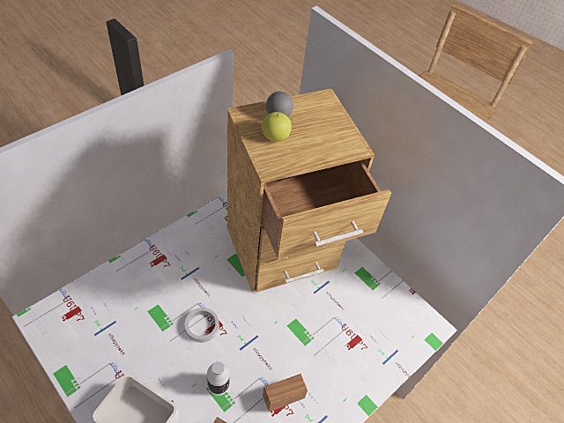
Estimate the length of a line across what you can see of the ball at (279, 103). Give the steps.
Actual span ≈ 6.0 cm
Endpoints: (267, 101), (292, 105)
Apparent span = √((292 − 267)² + (105 − 101)²) = 25 px
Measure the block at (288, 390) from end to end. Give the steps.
Actual span ≈ 10.8 cm
Endpoints: (265, 399), (305, 384)
Apparent span = √((305 − 265)² + (399 − 384)²) = 43 px
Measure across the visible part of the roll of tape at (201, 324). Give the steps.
Actual span ≈ 10.0 cm
Endpoints: (201, 307), (201, 342)
Apparent span = 342 − 307 = 35 px
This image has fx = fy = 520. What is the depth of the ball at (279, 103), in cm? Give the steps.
Distance = focal length × actual span ÷ apparent span = 520 × 6.0 ÷ 25 = 124.8 cm
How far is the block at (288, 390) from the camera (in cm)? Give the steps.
Distance = focal length × actual span ÷ apparent span = 520 × 10.8 ÷ 43 = 130.6 cm
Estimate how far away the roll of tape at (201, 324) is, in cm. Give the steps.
Distance = focal length × actual span ÷ apparent span = 520 × 10.0 ÷ 35 = 148.6 cm
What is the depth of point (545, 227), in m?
1.199
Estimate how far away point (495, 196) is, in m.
1.266
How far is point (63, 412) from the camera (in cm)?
203.2
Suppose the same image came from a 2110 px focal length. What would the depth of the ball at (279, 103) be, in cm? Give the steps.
Distance = focal length × actual span ÷ apparent span = 2110 × 6.0 ÷ 25 = 506.4 cm
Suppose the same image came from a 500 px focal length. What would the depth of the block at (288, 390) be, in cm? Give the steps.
Distance = focal length × actual span ÷ apparent span = 500 × 10.8 ÷ 43 = 125.6 cm
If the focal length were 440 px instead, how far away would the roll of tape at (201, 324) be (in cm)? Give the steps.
Distance = focal length × actual span ÷ apparent span = 440 × 10.0 ÷ 35 = 125.7 cm
